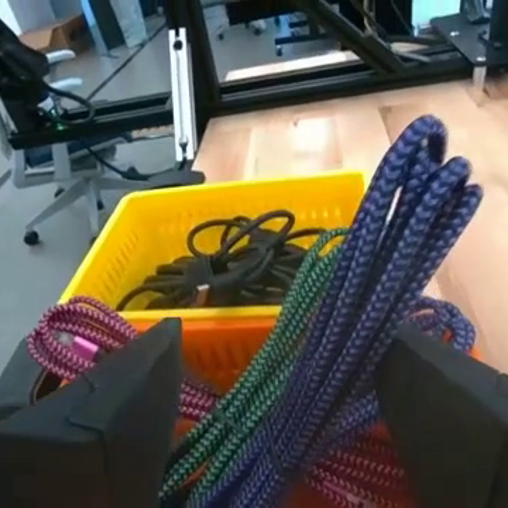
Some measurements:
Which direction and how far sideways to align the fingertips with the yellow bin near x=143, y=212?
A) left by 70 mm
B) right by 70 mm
A)

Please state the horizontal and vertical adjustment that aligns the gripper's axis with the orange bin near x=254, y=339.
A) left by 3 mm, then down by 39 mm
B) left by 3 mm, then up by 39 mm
A)

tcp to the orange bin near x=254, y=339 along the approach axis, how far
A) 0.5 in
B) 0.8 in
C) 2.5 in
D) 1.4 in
C)

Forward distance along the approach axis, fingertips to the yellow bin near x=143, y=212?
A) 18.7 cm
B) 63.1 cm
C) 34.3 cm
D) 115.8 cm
A)

